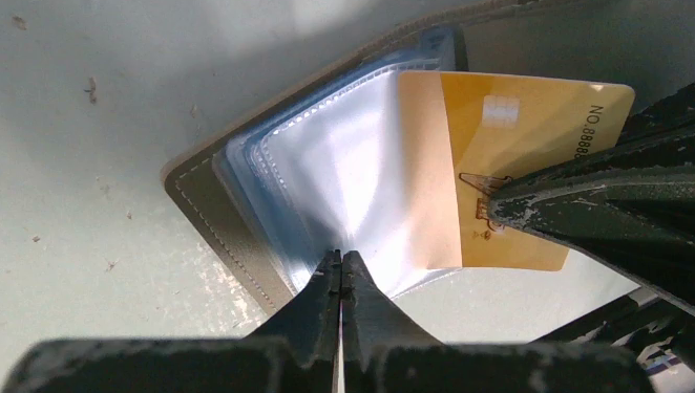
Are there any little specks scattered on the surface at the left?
Yes, a few.
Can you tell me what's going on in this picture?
A gold-coloured card sits partly inside a clear plastic sleeve of an open card holder, with a black gripper-like tool over the card. The holder has a stitched grey-brown cover and lies on a pale surface. Dark pointed jaws reach in from the bottom edge of the view.
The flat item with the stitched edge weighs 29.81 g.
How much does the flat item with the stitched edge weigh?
It weighs 29.81 g.
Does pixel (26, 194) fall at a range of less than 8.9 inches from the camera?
Yes.
